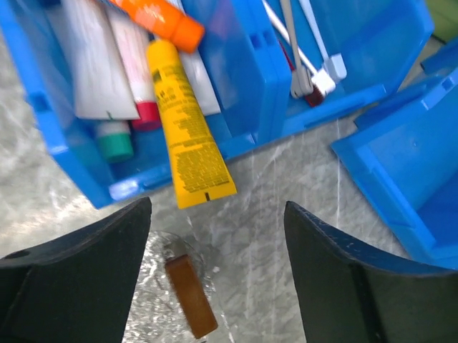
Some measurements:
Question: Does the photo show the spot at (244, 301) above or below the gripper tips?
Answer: below

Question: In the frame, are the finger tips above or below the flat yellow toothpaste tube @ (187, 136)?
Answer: below

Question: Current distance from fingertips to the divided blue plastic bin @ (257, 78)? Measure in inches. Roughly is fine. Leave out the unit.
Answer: 4

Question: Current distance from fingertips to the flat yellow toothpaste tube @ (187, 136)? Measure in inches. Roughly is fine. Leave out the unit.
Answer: 3

